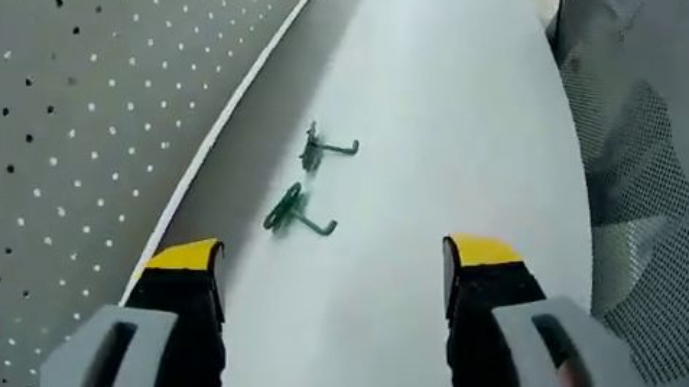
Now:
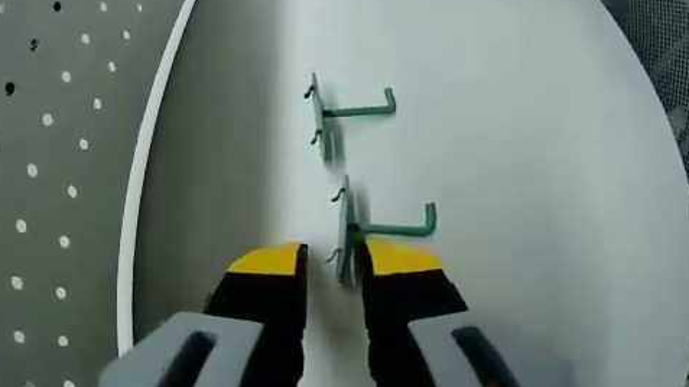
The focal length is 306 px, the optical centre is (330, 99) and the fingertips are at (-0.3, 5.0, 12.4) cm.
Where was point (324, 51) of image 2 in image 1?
[335, 105]
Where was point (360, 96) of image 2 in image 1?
[341, 140]
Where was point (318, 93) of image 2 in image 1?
[314, 132]
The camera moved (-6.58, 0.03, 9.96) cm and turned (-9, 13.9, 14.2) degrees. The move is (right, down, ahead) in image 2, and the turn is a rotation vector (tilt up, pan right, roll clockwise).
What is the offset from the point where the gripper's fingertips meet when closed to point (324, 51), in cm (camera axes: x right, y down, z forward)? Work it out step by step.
Same point in image 1: (335, 105)
Lens distortion: small
With the camera's turn undone = (335, 105) rotated by (9, -13.9, -14.2) degrees = (255, 64)
Parallax in x = 255 - 324 = -69 px
Pixels from centre = 255 - 330 = -75 px
Depth = (focal length * move right - pixels from centre * move ahead) / parallax = (306 * (-6.58) - (-75) * 9.96) / (-69) = (-2013.48 - (-747)) / (-69) = -1266.48 / (-69) = 18.4 cm
Right of the camera = (x - centre x) * depth / focal length = (324 - 330) * 18.4 / 306 = -0.4 cm
Down from the camera = (y - centre y) * depth / focal length = (51 - 99) * 18.4 / 306 = -2.9 cm
Offset = (right, down, depth) - fingertips = (-0.4, -2.9, 18.4) - (-0.3, 5.0, 12.4) = (-0.1, -7.9, 6.0) cm
Between the fingers? no
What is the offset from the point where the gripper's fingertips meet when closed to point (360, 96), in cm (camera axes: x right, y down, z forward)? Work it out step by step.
Same point in image 1: (341, 140)
Lens distortion: small
With the camera's turn undone = (341, 140) rotated by (9, -13.9, -14.2) degrees = (271, 98)
Parallax in x = 271 - 360 = -89 px
Pixels from centre = 271 - 330 = -59 px
Depth = (focal length * move right - pixels from centre * move ahead) / parallax = (306 * (-6.58) - (-59) * 9.96) / (-89) = (-2013.48 - (-587.64)) / (-89) = -1425.84 / (-89) = 16.0 cm
Right of the camera = (x - centre x) * depth / focal length = (360 - 330) * 16.0 / 306 = 1.6 cm
Down from the camera = (y - centre y) * depth / focal length = (96 - 99) * 16.0 / 306 = -0.2 cm
Offset = (right, down, depth) - fingertips = (1.6, -0.2, 16.0) - (-0.3, 5.0, 12.4) = (1.9, -5.2, 3.6) cm
Between the fingers? no
